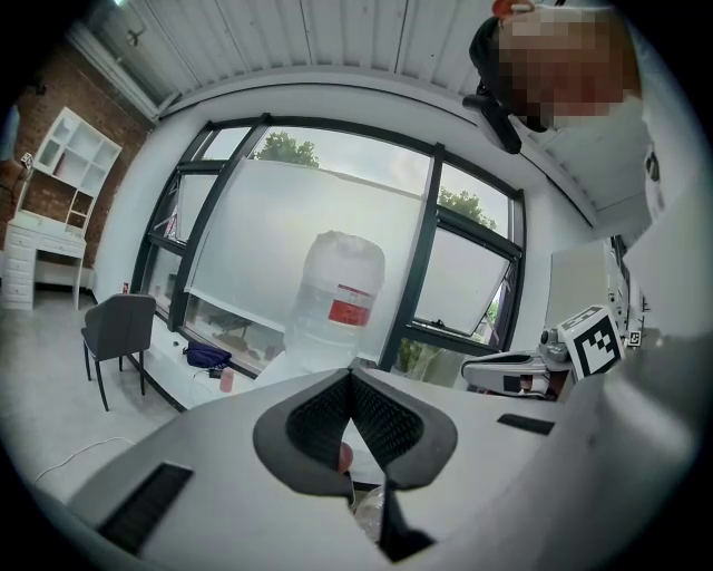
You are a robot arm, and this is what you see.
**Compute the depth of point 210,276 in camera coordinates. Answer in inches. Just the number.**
43.6

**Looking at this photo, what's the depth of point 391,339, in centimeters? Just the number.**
98.9

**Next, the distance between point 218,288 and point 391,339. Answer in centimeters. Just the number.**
131.9

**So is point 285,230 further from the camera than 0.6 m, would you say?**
Yes.

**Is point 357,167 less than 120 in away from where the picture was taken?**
Yes.

